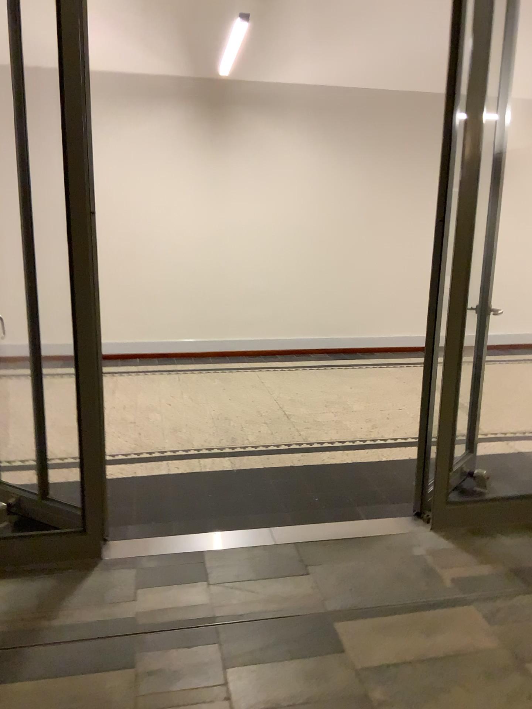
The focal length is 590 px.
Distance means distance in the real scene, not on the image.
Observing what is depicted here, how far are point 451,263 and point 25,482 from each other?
2.65 meters

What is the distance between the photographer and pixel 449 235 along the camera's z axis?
282 centimetres

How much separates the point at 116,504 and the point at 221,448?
3.20ft

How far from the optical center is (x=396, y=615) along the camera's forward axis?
2.37 metres

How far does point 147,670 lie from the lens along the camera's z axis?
6.69ft

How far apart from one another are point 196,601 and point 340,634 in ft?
1.94

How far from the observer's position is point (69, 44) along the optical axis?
8.12 ft

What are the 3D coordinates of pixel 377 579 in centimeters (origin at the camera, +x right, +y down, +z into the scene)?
(49, 103, 260)

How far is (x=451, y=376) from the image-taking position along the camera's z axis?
2939 millimetres

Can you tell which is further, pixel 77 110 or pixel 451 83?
pixel 451 83

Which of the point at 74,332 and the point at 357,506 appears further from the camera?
the point at 357,506

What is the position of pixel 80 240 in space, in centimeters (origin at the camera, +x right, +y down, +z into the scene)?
(-76, -44, 244)

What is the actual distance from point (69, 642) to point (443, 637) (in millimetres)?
1403

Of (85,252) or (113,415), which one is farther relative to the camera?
(113,415)

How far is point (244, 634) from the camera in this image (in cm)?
222

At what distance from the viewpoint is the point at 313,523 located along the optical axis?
305cm

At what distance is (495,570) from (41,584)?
2002mm

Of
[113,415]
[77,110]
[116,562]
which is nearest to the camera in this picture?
[77,110]

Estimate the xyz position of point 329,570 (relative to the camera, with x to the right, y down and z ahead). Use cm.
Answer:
(29, 101, 266)

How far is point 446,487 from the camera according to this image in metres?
3.01

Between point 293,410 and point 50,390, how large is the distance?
79.0 inches

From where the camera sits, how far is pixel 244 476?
3598 millimetres

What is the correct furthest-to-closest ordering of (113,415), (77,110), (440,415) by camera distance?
(113,415)
(440,415)
(77,110)
